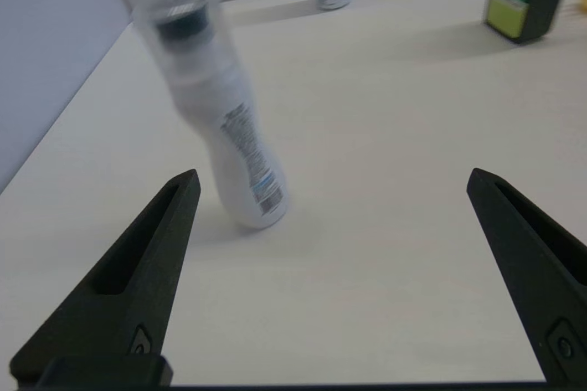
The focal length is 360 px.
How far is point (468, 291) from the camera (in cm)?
20.6
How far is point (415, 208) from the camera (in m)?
0.250
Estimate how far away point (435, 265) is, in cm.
22.1
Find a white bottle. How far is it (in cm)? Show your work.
Position in the image: (228, 131)
Opposite edges: (181, 115), (252, 90)
Span in the image = √((252 - 181)² + (115 - 90)²) = 75 px
True span ≈ 4.0 cm
Distance = focal length · true span / span in the image = 360 · 4.0 / 75 = 19.2 cm
